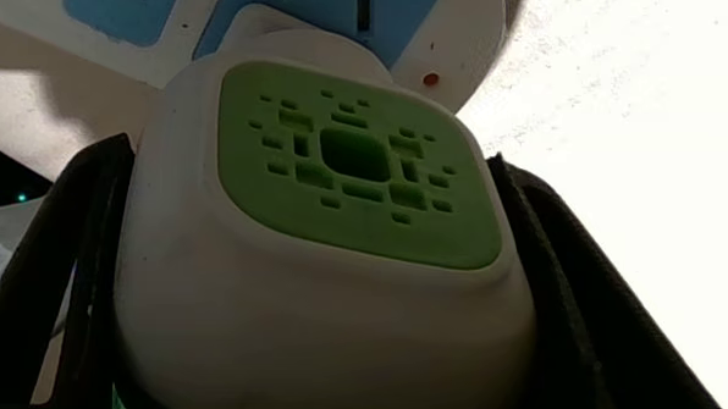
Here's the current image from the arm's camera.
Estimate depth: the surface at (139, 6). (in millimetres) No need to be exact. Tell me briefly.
Its depth is about 135 mm.
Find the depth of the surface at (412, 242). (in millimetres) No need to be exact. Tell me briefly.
Maybe 87 mm.
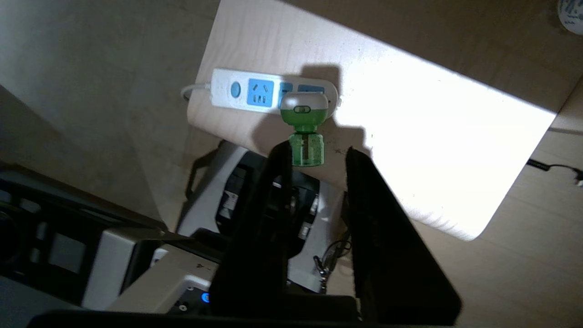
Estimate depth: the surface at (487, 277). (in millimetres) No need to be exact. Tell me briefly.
Its depth is about 1264 mm.
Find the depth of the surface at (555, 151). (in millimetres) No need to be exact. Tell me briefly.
Maybe 1129 mm.
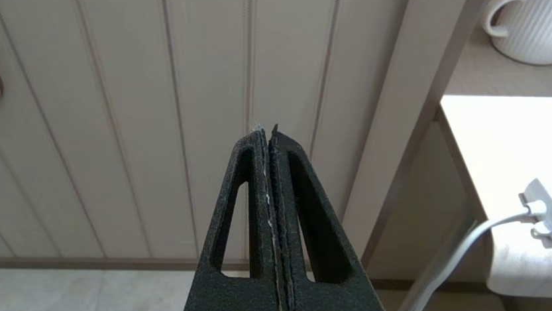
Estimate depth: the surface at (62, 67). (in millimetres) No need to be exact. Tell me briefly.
Its depth is about 666 mm.
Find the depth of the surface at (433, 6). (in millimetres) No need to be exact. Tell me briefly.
Maybe 488 mm.
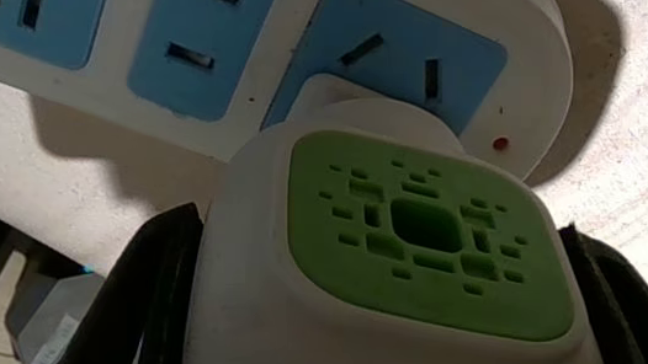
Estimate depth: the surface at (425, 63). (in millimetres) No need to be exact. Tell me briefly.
Its depth is about 143 mm.
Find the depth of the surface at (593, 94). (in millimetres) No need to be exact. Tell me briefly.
Maybe 181 mm.
